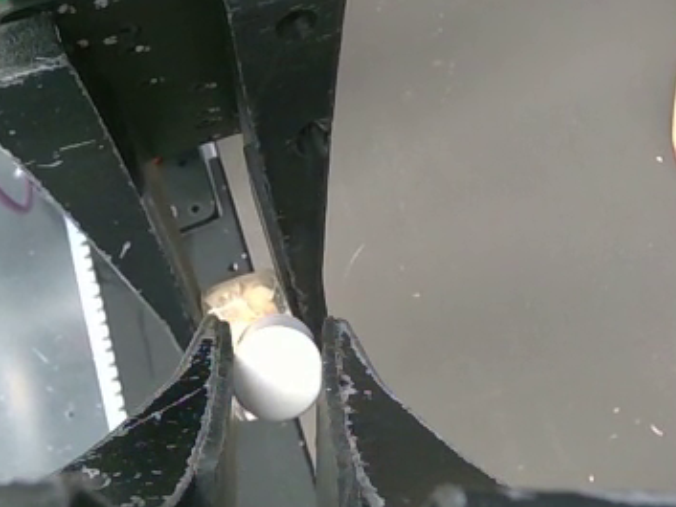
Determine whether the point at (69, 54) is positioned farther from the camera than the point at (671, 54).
No.
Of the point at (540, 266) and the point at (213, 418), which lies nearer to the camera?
The point at (213, 418), it seems.
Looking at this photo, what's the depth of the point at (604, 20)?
Approximately 21.3 inches.
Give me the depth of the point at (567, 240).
The depth is 19.9 inches.
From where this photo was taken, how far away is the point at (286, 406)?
Roughly 4.8 inches.
